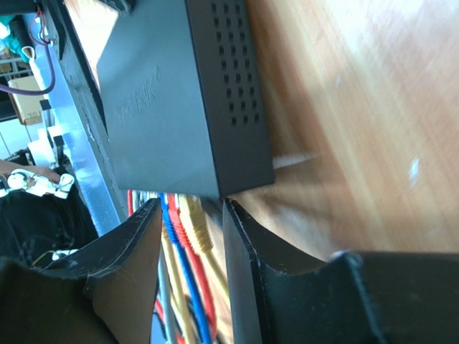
Operator: What forward advance puts the fingertips level with the switch at (176, 100)? Measure in inches.
Robot: 0.7 inches.
Operator: What's the depth of the yellow plug at (199, 223) in this frame? Measure in inches.
Robot: 6.5 inches.
